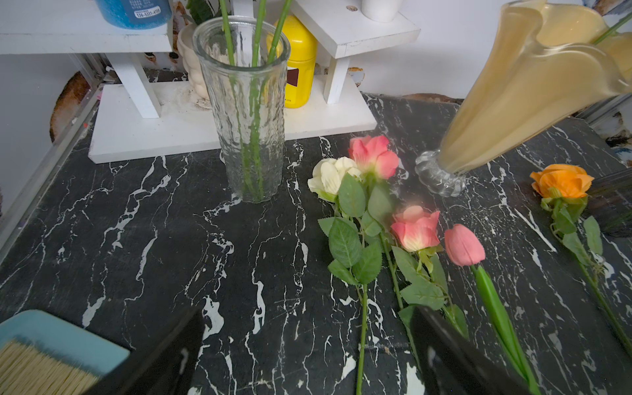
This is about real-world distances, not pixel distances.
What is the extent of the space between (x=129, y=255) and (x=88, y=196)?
10.5cm

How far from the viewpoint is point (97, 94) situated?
0.411 meters

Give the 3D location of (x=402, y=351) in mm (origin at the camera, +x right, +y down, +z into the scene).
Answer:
(109, 174, 259)

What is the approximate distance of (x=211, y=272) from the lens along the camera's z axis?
27.1cm

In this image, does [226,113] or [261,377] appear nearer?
[226,113]

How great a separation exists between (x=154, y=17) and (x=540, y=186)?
0.626 meters

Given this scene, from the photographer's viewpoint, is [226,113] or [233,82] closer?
[233,82]

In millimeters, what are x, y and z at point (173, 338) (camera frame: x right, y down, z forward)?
(-44, 45, 72)

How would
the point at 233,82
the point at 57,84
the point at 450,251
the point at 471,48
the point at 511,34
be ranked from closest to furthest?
the point at 233,82 < the point at 511,34 < the point at 450,251 < the point at 57,84 < the point at 471,48

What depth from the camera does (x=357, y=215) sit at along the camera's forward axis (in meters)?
0.310

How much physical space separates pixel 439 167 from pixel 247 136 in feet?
1.063

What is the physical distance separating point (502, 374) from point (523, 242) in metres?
0.413

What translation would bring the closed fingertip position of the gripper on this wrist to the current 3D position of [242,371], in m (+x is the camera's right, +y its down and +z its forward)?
(-0.069, 0.123, 0.134)

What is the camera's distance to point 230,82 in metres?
0.169

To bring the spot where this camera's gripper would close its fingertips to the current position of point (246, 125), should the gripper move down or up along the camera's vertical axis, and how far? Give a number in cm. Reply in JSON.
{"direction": "up", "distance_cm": 11.0}

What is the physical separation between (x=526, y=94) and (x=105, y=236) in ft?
1.645

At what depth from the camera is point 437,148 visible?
1.436 ft

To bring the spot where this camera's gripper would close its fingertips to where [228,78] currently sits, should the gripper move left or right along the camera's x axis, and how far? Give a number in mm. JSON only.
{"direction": "left", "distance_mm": 60}

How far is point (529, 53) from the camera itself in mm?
207

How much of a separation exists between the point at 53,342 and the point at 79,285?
0.168ft

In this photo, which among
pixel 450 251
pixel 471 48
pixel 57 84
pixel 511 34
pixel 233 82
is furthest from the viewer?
pixel 471 48

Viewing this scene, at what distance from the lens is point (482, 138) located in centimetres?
29.1

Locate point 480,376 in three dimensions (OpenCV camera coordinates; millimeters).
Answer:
(52, 52, 66)

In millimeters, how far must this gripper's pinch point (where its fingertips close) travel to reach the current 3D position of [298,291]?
192

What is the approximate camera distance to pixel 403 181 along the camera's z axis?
15.22 inches

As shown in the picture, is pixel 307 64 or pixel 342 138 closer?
pixel 307 64

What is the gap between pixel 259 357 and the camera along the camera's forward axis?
9.30 inches
